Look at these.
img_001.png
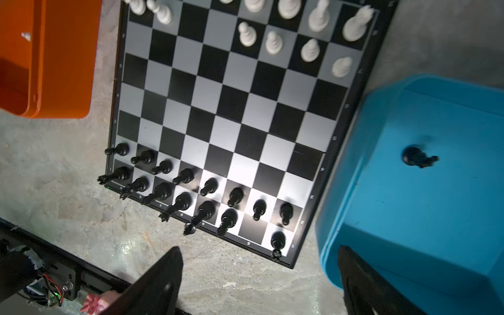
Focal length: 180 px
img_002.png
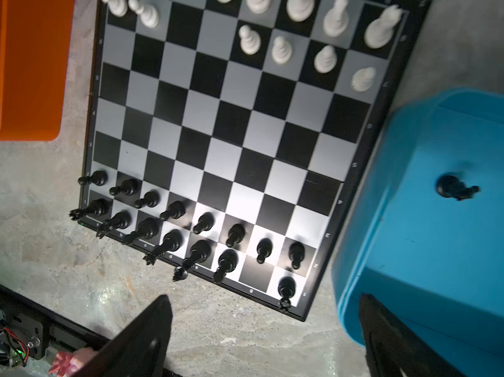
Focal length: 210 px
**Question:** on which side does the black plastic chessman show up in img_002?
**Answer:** right

